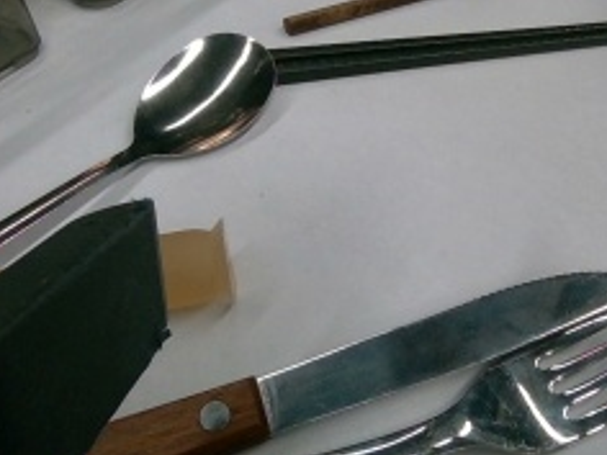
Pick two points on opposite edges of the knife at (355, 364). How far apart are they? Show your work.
Real size ≈ 1.3 cm
Endpoints: (348, 344), (367, 400)
Apparent size = √((367 − 348)² + (400 − 344)²) = 59 px
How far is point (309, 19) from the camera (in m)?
0.216
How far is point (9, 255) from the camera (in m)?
0.139
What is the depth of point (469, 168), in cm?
17.9
